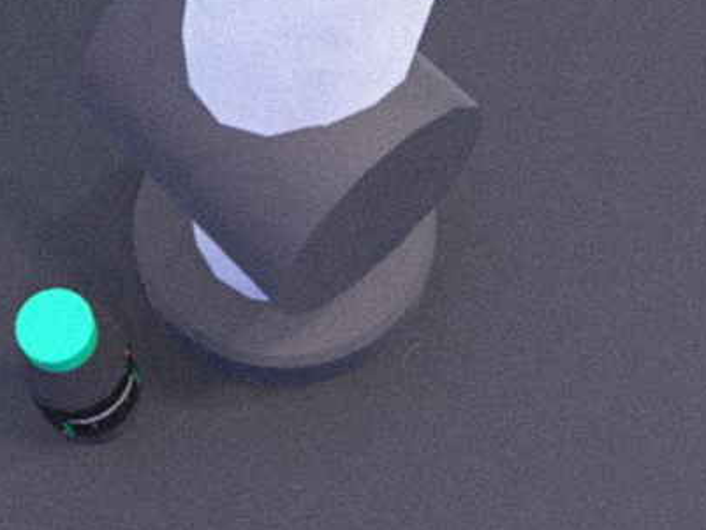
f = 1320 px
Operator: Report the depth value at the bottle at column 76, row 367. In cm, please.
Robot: 51.8 cm
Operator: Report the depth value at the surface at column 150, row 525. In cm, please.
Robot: 58.0 cm
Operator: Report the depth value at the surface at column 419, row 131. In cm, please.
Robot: 45.2 cm
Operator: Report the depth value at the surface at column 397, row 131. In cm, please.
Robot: 44.7 cm
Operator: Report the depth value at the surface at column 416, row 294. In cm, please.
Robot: 59.1 cm
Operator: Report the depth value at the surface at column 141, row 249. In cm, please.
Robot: 59.1 cm
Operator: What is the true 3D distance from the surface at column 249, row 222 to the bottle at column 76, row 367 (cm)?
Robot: 10.8 cm
